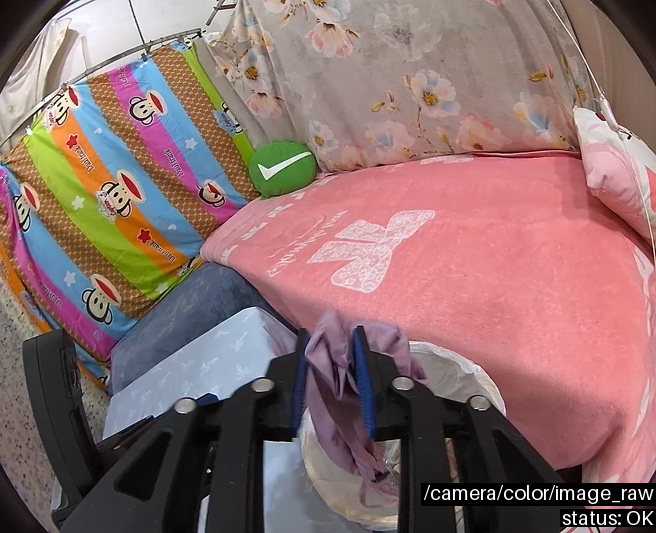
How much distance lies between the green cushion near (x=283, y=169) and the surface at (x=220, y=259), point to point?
0.562 m
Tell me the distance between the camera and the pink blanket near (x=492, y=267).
0.339 m
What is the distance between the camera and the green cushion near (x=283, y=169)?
1.181 m
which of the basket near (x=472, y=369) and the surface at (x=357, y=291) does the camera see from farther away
The surface at (x=357, y=291)
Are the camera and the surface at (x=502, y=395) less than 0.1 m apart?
No
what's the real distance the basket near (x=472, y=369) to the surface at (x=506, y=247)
0.222 m
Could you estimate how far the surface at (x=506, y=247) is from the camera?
0.350 m
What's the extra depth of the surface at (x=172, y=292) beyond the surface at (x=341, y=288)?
0.567 m
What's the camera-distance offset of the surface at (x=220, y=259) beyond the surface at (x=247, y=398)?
0.868 m
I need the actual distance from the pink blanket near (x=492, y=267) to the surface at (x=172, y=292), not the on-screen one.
1.208 m
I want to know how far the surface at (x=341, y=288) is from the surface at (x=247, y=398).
0.390 m
